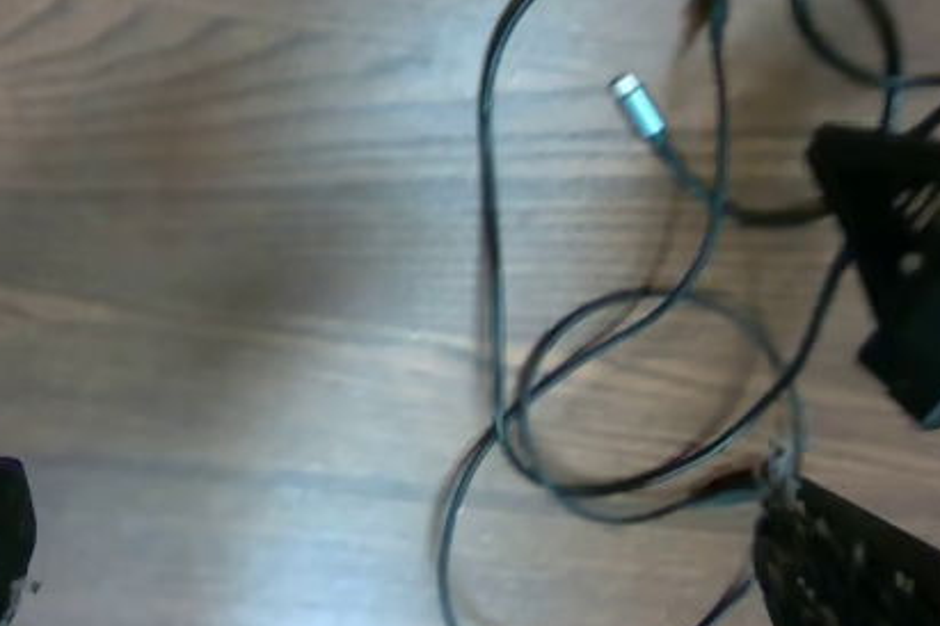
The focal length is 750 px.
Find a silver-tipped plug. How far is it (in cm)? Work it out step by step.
Position in the image: (627, 92)
Edges: (621, 76), (656, 137)
Apparent size = √((656 − 621)² + (137 − 76)²) = 70 px
Real size ≈ 3.1 cm
Distance = focal length × real size ÷ apparent size = 750 × 3.1 ÷ 70 = 33.2 cm
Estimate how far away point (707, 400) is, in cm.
35.7
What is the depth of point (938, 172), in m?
0.221
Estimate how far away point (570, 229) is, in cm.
33.5
